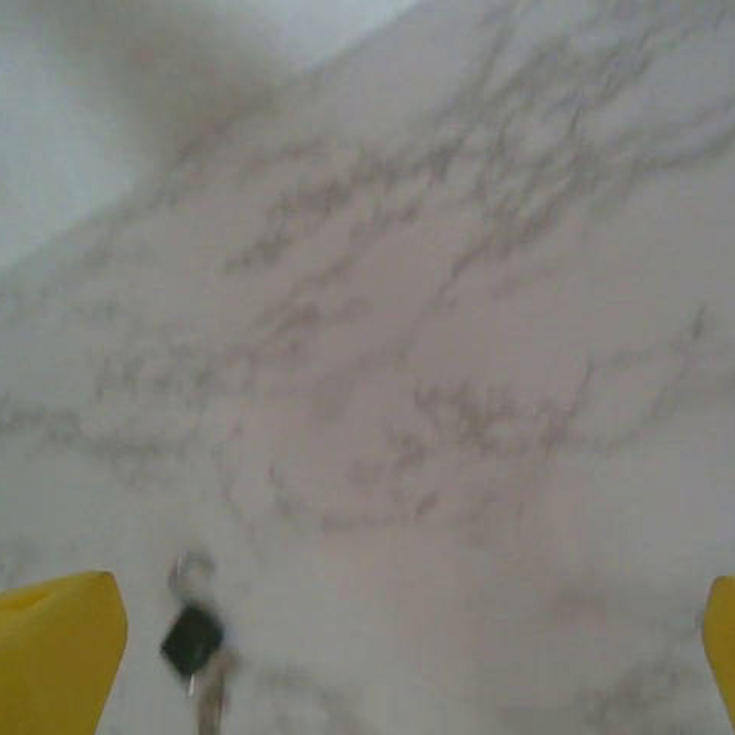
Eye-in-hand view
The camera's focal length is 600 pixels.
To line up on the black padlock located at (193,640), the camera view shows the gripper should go down.
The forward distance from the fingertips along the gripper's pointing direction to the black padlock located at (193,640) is 16.2 cm.
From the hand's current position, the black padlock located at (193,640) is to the left.
